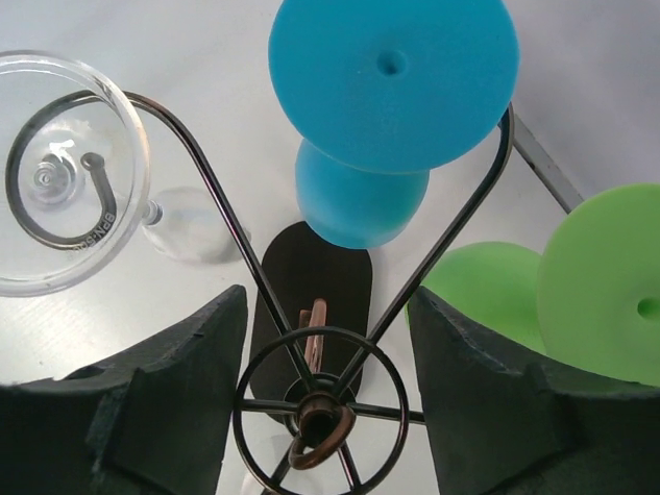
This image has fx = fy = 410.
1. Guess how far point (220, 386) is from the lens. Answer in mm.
114 mm
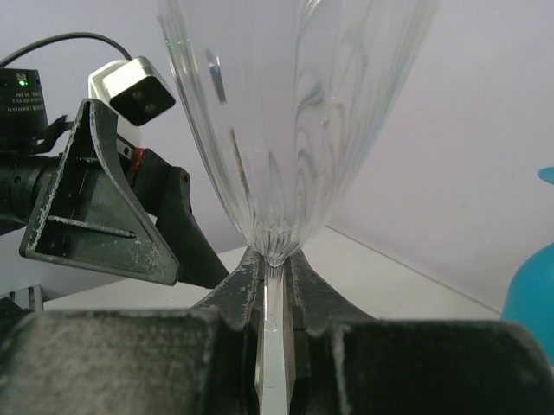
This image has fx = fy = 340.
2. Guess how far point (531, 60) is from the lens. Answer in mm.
553 mm
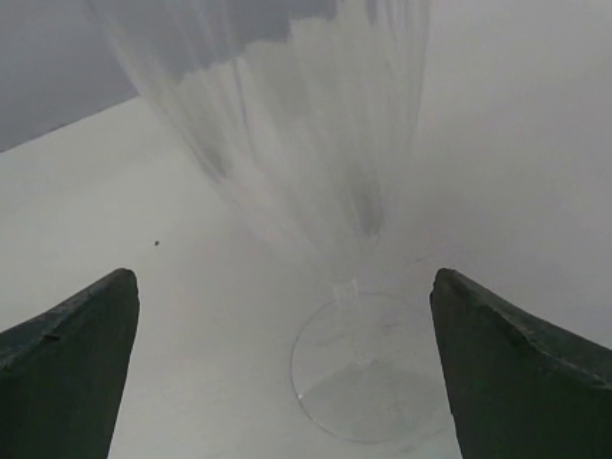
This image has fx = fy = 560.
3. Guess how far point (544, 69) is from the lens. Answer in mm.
289 mm
